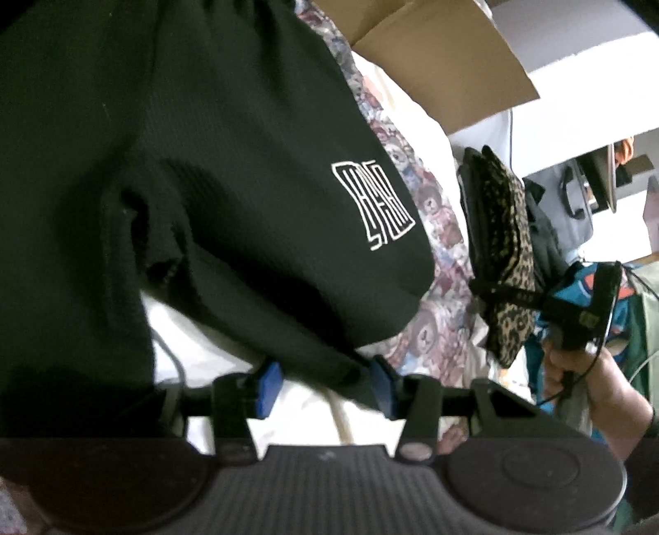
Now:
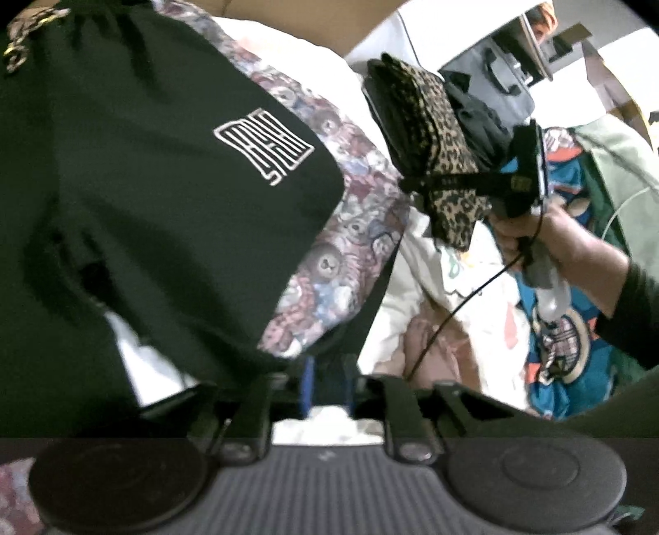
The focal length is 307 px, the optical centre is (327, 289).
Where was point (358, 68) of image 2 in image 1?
[455, 152]
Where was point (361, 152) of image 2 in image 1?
[449, 242]
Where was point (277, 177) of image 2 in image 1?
[378, 242]
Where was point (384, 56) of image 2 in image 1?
[485, 149]
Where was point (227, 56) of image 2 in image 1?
[353, 91]
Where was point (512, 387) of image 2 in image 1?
hidden
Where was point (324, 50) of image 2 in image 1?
[434, 123]
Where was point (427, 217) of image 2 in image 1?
[487, 327]
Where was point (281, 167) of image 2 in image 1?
[385, 233]
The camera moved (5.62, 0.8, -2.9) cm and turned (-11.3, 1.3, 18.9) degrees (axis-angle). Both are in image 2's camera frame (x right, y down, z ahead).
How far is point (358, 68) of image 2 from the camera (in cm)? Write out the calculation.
In image 1: (455, 152)
Lens distortion: too large to triangulate
Depth ≈ 45.4 cm
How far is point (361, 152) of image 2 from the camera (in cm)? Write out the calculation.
In image 1: (449, 242)
Lens distortion: too large to triangulate
Depth ≈ 33.3 cm
